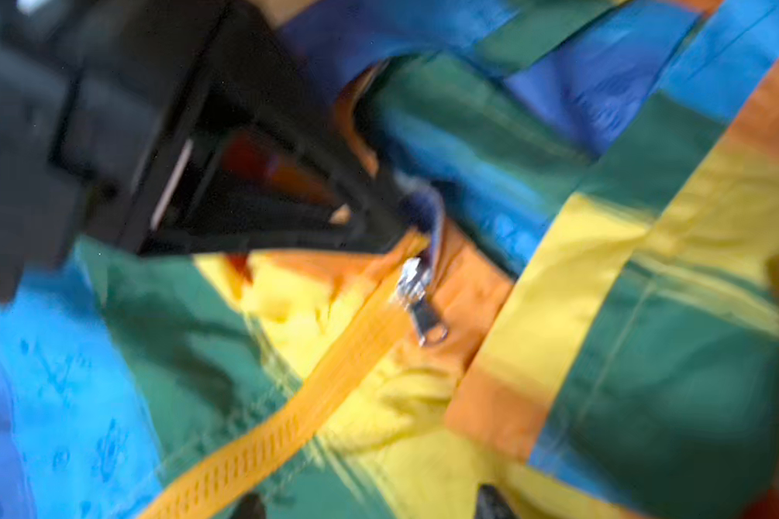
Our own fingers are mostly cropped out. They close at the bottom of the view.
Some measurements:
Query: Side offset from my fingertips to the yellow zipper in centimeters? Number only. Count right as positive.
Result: -3.9
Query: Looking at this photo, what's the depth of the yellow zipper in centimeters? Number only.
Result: 17.6
